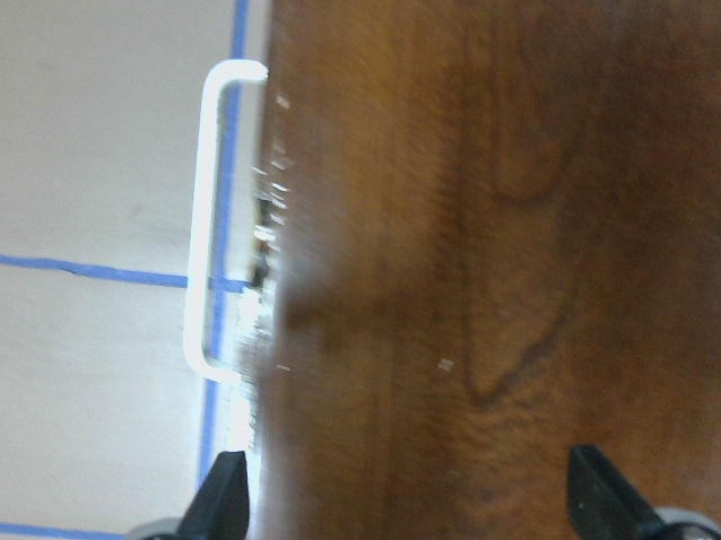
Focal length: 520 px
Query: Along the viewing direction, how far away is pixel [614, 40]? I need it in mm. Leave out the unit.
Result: 222
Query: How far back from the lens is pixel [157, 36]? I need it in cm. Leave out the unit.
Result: 41.0
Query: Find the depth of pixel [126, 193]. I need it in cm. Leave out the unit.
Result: 42.2
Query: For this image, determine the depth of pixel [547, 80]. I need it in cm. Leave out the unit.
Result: 22.2
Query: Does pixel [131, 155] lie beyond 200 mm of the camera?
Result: yes
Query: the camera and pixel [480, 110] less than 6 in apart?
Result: no
